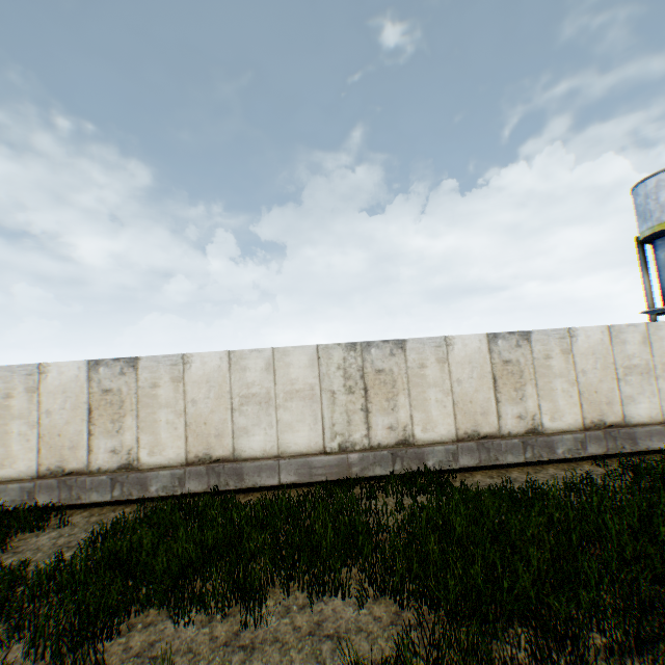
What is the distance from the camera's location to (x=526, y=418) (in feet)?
30.8

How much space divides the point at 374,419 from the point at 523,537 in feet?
14.0

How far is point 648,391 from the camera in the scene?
9.67 metres

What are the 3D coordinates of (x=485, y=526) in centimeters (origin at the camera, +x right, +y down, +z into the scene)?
(257, 325, 557)

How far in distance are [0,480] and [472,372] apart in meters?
12.7

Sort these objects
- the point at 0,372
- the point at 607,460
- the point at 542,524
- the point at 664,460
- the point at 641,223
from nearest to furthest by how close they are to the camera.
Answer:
the point at 542,524 < the point at 664,460 < the point at 0,372 < the point at 607,460 < the point at 641,223

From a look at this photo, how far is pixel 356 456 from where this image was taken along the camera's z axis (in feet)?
29.4

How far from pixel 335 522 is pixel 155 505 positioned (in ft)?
14.5

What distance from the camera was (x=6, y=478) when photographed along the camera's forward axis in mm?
8453

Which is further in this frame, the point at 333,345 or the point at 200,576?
the point at 333,345

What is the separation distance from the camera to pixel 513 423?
934cm

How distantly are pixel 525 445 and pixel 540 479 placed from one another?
3.68 feet

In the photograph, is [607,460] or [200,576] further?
[607,460]

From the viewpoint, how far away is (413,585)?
4250 millimetres

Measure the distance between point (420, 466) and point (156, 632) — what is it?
6690 millimetres

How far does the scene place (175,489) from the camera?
339 inches

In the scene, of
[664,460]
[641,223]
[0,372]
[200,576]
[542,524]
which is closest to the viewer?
[200,576]

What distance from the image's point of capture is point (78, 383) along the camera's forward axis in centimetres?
880

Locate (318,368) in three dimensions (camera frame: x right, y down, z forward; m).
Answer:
(-0.39, 0.99, 9.20)

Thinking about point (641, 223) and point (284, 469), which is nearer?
point (284, 469)

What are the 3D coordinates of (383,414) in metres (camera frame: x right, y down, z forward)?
(1.42, 2.25, 9.16)

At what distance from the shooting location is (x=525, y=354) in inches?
377

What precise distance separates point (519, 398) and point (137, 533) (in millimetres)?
9671
